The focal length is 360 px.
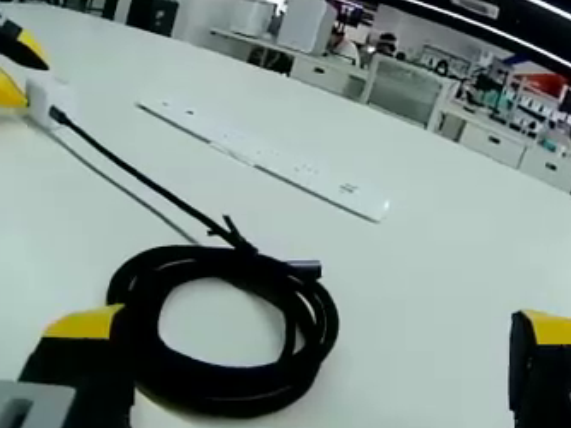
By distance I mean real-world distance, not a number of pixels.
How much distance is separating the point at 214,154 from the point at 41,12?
121.8cm

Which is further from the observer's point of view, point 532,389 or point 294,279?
point 294,279

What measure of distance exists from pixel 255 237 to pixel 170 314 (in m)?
0.088

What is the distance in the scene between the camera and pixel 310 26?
7.270ft

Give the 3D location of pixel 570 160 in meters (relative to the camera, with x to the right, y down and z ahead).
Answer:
(1.758, -0.268, 1.721)

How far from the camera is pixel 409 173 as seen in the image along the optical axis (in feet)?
1.459

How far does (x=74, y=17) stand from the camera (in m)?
1.000

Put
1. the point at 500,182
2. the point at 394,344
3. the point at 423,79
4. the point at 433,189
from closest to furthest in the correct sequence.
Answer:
1. the point at 394,344
2. the point at 433,189
3. the point at 500,182
4. the point at 423,79

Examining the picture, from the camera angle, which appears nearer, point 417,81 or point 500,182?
point 500,182

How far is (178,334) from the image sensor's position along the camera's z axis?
14.5 centimetres

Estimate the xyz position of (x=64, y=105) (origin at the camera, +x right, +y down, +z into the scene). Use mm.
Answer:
(-195, -85, 261)

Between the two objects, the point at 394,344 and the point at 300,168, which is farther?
the point at 300,168

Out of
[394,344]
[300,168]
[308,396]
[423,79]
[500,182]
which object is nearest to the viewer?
[308,396]

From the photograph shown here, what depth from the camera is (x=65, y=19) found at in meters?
0.904

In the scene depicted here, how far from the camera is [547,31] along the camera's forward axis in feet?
12.730

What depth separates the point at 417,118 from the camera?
1837 millimetres

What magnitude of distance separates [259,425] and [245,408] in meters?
0.010

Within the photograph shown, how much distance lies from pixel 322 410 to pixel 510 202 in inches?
18.69

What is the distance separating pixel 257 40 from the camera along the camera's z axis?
93.96 inches

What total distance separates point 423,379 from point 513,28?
6065 millimetres

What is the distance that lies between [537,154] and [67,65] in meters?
2.281

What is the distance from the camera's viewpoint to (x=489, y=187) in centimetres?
50.6

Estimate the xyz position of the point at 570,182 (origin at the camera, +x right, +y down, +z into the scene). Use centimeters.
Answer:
(175.3, -12.8, 173.3)
